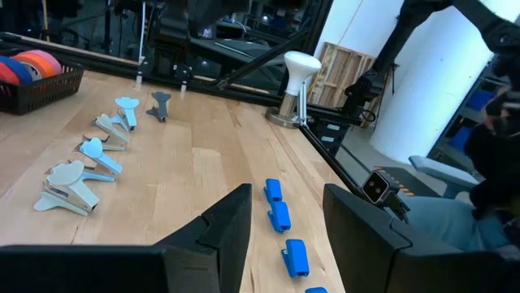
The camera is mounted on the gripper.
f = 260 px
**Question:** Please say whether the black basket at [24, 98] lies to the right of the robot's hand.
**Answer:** no

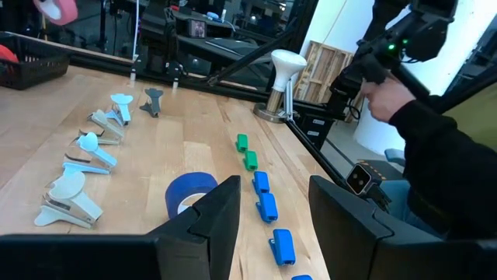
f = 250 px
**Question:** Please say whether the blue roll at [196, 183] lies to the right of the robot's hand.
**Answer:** no

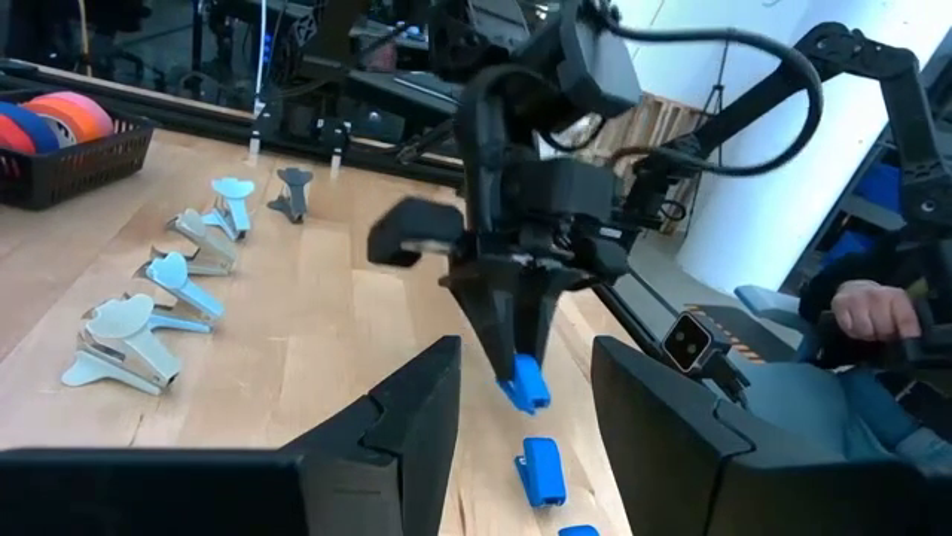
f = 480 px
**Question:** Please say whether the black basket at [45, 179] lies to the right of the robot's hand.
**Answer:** no

